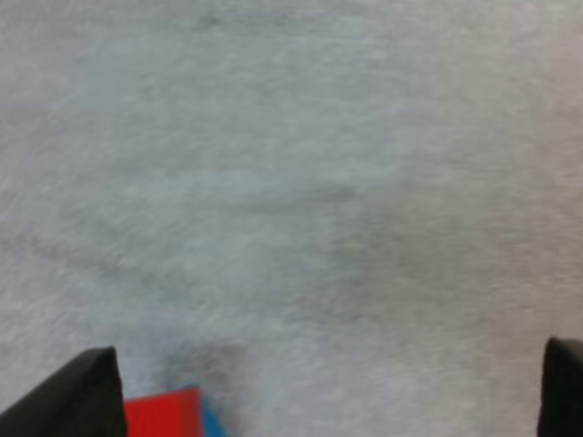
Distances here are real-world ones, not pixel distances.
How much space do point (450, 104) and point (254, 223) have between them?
0.392ft

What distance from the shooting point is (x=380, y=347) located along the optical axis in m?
0.32

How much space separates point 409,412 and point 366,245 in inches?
3.34

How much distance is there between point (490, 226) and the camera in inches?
12.74

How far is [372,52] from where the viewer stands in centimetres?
33.9

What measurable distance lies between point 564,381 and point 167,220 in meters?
0.26

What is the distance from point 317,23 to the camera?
1.124ft

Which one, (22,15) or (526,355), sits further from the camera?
(22,15)

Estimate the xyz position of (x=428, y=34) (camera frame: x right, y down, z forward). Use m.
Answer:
(0.072, -0.097, 0.340)

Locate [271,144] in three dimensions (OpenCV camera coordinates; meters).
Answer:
(-0.010, -0.039, 0.333)

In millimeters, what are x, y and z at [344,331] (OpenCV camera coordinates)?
(27, 57, 317)

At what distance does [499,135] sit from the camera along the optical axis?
331 millimetres

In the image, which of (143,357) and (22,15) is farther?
(22,15)

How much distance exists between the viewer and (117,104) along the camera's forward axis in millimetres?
339

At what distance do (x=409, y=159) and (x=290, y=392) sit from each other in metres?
0.13

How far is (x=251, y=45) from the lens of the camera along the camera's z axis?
342mm

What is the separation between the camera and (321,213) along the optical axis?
0.33 m

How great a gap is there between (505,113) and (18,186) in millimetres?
255

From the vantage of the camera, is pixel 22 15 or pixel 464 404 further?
pixel 22 15

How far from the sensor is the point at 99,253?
326mm

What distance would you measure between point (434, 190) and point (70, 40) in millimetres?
208
